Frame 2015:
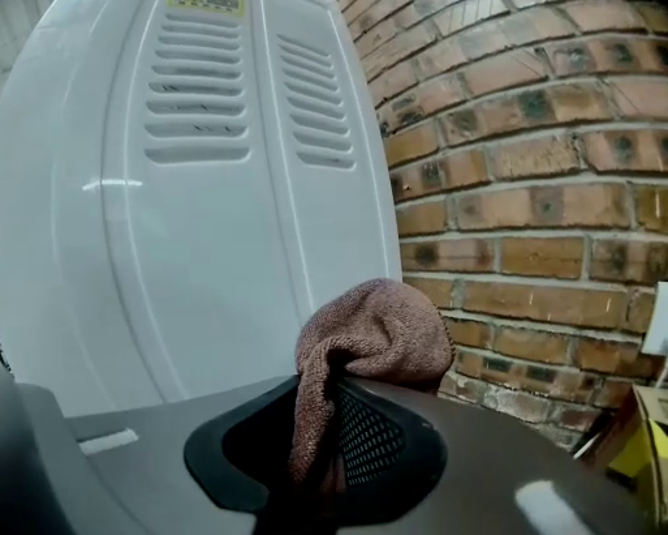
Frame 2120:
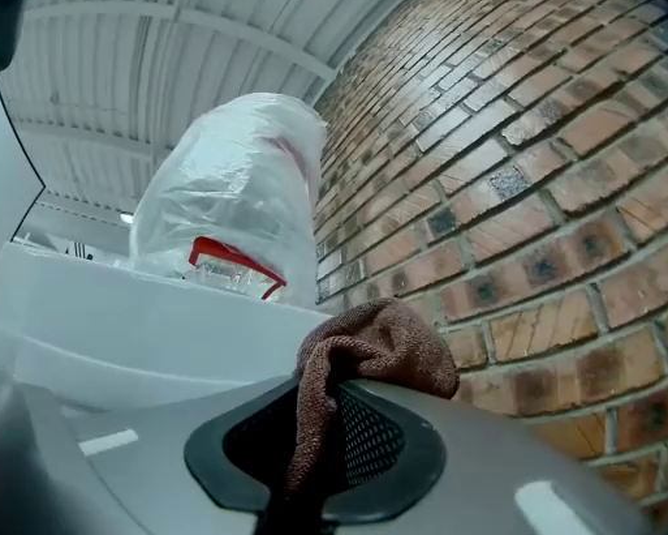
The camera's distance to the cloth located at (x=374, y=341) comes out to 10 centimetres.
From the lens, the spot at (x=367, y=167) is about 48 centimetres away.
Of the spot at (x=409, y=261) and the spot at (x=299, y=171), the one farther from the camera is the spot at (x=409, y=261).
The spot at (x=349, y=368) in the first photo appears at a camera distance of 10 centimetres.
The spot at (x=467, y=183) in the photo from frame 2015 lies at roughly 24 centimetres from the camera.
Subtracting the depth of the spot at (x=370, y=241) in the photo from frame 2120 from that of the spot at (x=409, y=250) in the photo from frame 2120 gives -8 centimetres.
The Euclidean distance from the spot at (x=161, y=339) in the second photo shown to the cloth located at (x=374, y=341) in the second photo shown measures 11 centimetres.
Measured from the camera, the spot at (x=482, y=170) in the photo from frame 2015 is 22 centimetres away.
